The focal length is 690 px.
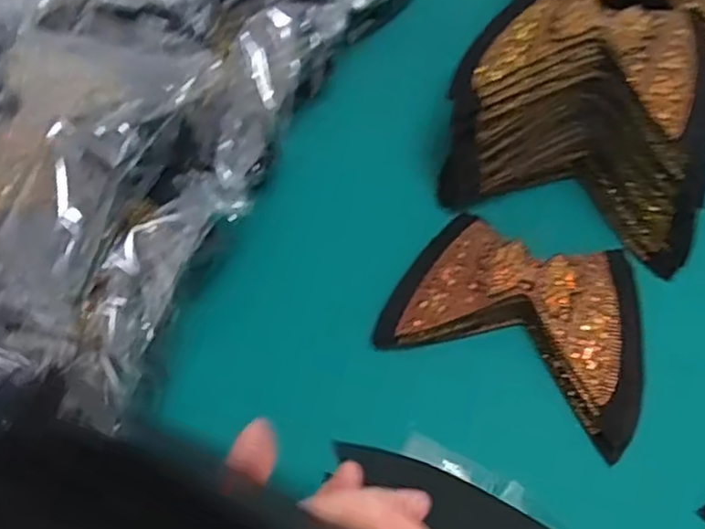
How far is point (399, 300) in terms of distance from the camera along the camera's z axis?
0.600m

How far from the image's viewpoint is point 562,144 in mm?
645

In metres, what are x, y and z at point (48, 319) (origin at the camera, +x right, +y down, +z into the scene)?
(-0.198, 0.036, 0.440)

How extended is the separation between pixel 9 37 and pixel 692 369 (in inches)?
26.33

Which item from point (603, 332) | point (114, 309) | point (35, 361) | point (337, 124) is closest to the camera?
point (35, 361)

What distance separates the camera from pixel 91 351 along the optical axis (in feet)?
1.583

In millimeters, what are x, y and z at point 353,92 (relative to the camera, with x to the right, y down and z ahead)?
(0, -172, 717)

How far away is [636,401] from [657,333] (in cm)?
9.4

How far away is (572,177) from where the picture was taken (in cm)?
67.3

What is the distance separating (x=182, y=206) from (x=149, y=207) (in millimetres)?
26

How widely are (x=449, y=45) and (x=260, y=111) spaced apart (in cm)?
25.8

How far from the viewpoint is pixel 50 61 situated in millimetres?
537

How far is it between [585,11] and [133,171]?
41.4cm

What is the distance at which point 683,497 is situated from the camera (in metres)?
0.608

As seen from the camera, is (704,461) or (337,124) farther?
(337,124)

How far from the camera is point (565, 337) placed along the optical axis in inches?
22.43

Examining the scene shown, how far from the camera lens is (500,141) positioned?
63.4 cm

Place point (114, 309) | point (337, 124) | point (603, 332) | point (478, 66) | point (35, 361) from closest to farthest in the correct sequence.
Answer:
point (35, 361) < point (114, 309) < point (603, 332) < point (478, 66) < point (337, 124)

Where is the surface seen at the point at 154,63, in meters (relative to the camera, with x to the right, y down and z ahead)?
(-0.160, -0.160, 0.563)

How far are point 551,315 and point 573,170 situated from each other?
16.9 cm

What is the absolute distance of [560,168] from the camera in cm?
67.0
